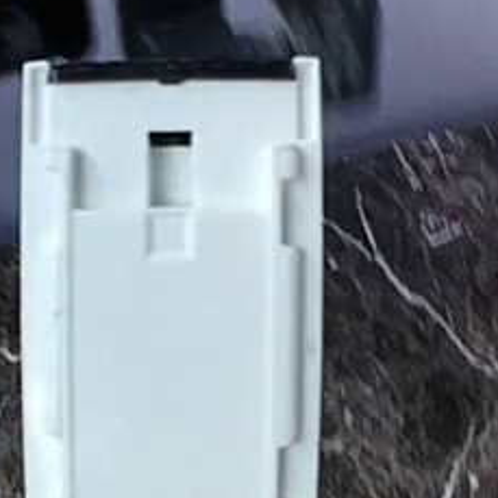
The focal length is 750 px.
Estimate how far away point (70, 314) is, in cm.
7.2
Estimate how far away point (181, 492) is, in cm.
7.2
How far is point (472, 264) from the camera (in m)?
0.590
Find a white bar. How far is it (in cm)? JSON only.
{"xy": [172, 259], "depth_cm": 7.1}
